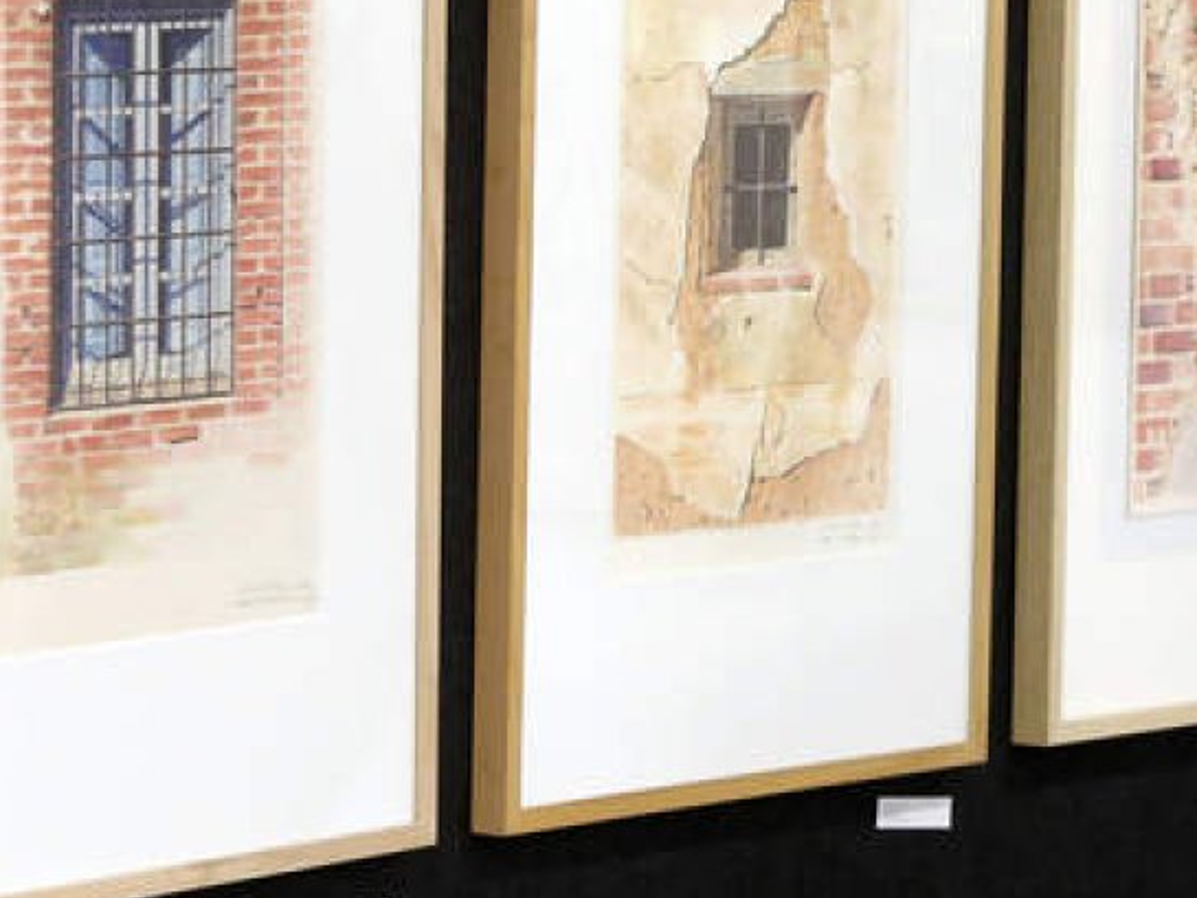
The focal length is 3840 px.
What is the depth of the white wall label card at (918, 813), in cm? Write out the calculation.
Opposite edges: (875, 813), (953, 813)
Actual span ≈ 8.2 cm
Span in pixels = 953 - 875 = 78 px
Distance = focal length × actual span / span in pixels = 3840 × 8.2 / 78 = 403.7 cm
